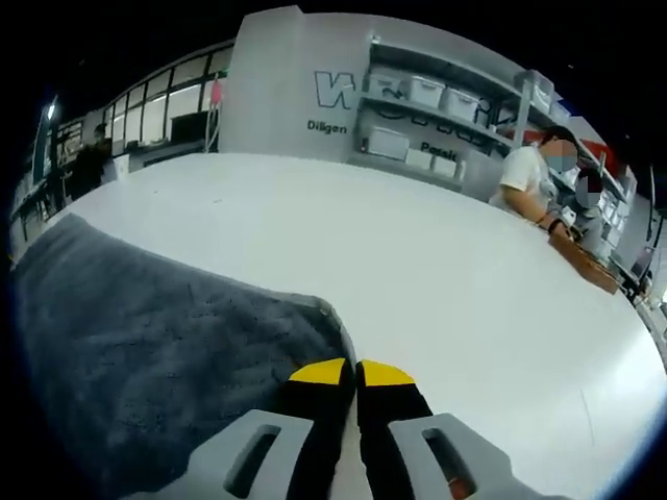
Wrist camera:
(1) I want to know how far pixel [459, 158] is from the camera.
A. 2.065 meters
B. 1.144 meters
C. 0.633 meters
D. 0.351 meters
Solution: A
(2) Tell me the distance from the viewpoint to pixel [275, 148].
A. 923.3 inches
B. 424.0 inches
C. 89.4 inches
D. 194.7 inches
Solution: C
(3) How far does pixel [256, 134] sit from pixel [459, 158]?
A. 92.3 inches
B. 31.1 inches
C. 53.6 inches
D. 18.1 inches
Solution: A
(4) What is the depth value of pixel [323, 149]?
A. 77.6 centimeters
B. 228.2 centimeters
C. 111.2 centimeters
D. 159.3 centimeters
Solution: B
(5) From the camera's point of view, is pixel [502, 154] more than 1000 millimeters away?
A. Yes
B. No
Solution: A
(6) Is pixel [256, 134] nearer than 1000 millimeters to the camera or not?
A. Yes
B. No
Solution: B
